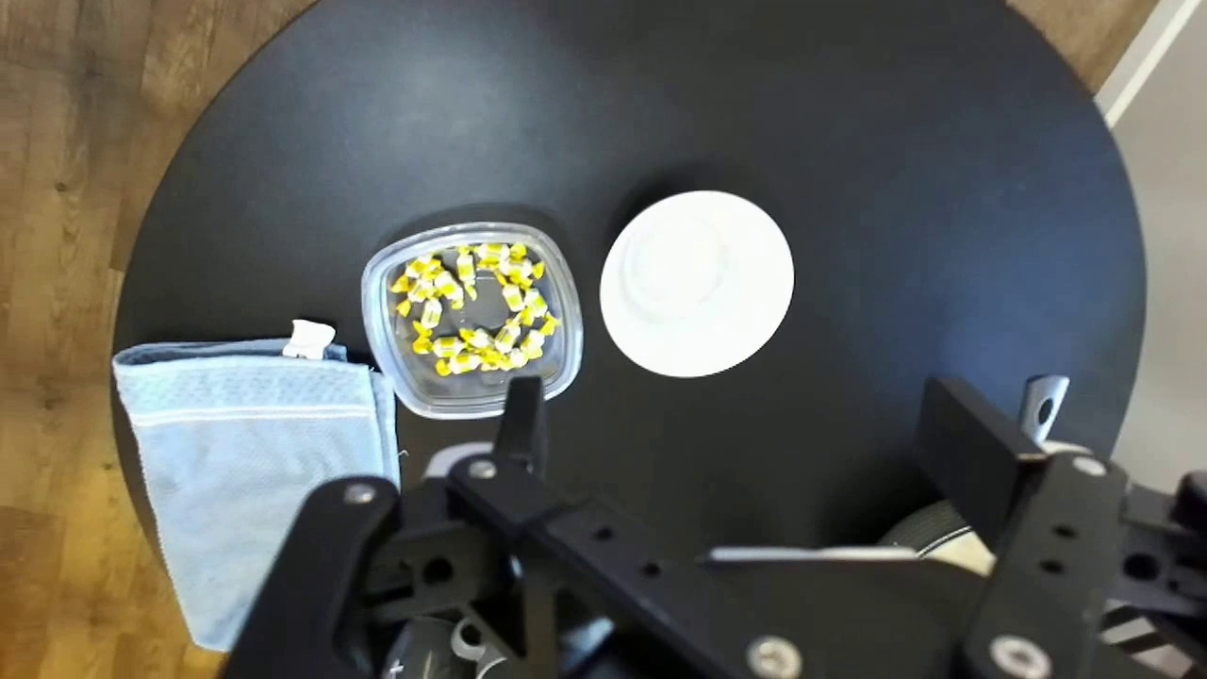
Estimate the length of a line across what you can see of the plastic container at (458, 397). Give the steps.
True size ≈ 18.1 cm
Edges: (370, 345), (577, 294)
Size in the image = √((577 − 370)² + (345 − 294)²) = 213 px
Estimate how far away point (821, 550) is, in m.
0.805
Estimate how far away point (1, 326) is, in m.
1.355
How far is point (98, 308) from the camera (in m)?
1.366
